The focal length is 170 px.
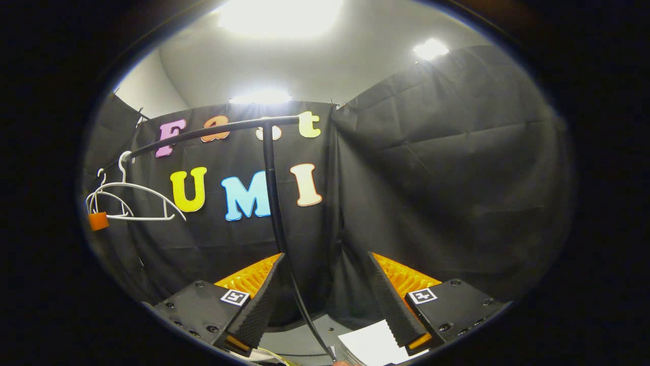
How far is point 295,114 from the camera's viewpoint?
1147 millimetres

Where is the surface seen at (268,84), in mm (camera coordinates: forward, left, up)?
(2047, 952, 1906)

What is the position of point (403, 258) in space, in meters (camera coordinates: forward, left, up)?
(0.645, -0.371, -0.390)

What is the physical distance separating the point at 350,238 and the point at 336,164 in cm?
53.9

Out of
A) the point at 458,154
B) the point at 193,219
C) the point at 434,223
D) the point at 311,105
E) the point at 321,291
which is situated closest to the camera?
the point at 458,154

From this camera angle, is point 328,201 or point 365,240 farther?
point 328,201

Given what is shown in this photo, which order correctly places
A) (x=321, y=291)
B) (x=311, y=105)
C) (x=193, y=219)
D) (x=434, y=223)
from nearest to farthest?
(x=434, y=223), (x=193, y=219), (x=321, y=291), (x=311, y=105)

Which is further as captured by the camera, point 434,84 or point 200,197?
point 200,197

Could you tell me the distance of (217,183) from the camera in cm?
87.2

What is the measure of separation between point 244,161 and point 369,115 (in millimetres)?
861

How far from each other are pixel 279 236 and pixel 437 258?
0.663 m

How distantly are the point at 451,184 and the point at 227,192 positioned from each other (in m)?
1.168

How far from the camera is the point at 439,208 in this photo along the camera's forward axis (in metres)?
0.541

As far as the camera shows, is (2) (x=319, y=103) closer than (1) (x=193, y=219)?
No

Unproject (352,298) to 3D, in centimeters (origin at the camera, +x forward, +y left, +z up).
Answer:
(87.5, -18.0, -88.3)

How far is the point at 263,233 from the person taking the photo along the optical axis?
888 millimetres

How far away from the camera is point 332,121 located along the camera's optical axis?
114.9cm

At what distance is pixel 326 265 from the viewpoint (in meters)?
1.018

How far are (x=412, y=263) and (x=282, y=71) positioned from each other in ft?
9.465

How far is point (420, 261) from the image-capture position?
0.570 m

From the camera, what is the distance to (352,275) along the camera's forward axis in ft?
2.985

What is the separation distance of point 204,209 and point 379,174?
106.4 centimetres

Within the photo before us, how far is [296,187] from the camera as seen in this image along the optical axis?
1.004m
